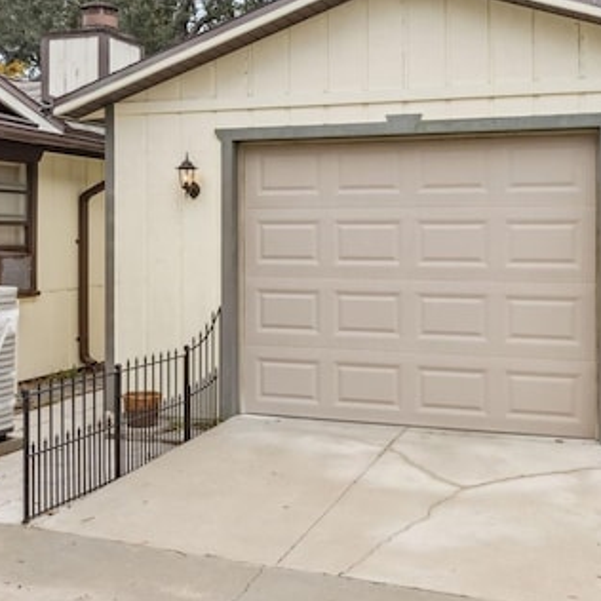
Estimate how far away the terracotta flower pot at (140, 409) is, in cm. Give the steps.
Edge pixels: (123, 401), (161, 401)
True size ≈ 30.1 cm
Apparent size = 161 - 123 = 38 px
Focal length ≈ 840 px
Depth = focal length × true size / apparent size = 840 × 30.1 / 38 = 665.4 cm
